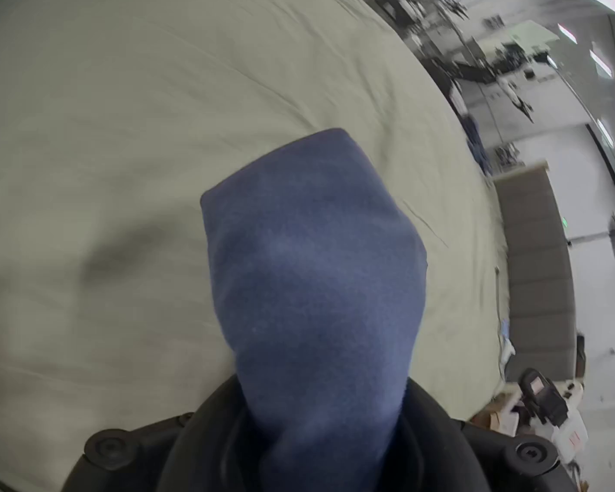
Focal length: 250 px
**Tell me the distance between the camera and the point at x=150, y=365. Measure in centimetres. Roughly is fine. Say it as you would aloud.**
Eleven centimetres.

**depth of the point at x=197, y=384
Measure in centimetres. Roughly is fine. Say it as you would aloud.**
Thirteen centimetres.

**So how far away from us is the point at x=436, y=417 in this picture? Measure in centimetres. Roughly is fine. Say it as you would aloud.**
Six centimetres.

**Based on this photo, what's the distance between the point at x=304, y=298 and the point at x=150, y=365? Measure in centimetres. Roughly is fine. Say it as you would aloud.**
Twelve centimetres.

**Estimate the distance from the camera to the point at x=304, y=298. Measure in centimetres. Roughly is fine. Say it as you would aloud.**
Six centimetres.

